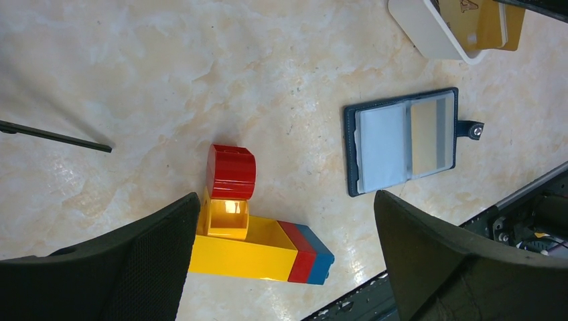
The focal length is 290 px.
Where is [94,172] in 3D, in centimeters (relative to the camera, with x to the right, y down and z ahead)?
(-16.5, 1.1, 24.3)

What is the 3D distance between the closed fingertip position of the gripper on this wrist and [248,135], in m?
0.144

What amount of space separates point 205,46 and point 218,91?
0.040 metres

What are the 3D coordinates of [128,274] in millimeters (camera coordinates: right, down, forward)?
(-45, 32, 81)

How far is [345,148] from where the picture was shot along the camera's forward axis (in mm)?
320

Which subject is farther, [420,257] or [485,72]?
[485,72]

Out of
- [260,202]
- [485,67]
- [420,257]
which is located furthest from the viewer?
[485,67]

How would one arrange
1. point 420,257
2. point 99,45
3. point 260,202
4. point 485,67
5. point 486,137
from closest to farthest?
point 420,257, point 99,45, point 260,202, point 485,67, point 486,137

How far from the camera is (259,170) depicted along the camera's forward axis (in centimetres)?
29.3

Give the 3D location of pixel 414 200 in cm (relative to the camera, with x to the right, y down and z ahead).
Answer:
(16.2, 5.2, 37.3)

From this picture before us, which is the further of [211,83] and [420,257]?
[211,83]

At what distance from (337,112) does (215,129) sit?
0.417 ft

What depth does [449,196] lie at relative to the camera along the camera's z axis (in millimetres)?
393

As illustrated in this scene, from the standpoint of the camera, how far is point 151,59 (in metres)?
0.238

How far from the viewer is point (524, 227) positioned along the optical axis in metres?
0.442

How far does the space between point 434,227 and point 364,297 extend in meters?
0.334

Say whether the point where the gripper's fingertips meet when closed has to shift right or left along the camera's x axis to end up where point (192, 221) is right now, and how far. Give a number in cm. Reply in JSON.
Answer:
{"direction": "left", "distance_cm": 4.5}

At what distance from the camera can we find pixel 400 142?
0.329m

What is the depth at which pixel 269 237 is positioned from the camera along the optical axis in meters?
0.279

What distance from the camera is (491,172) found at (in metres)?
0.410

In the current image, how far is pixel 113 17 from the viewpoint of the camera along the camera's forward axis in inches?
8.78

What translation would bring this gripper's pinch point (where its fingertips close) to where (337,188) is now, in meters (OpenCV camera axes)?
(0.056, 0.012, 0.180)

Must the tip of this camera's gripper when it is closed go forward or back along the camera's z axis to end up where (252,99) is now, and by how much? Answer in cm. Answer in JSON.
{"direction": "forward", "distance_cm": 12.4}

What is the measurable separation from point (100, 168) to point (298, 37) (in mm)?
213

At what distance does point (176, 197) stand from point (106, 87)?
11.0 centimetres

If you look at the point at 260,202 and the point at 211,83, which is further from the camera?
the point at 260,202

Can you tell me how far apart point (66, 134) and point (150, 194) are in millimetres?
81
